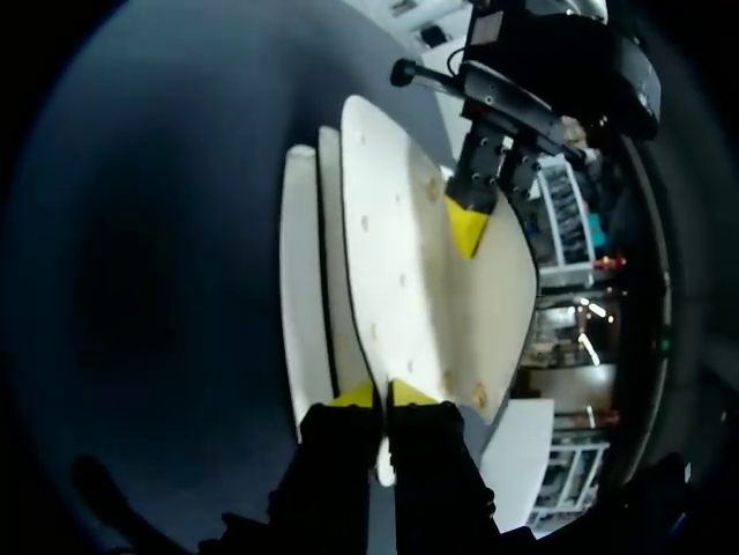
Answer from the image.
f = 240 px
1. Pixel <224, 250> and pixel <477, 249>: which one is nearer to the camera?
Pixel <224, 250>
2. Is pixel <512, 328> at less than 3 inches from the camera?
Nope
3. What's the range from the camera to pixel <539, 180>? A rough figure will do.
About 80 inches
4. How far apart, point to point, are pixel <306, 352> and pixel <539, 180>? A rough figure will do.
About 111 inches
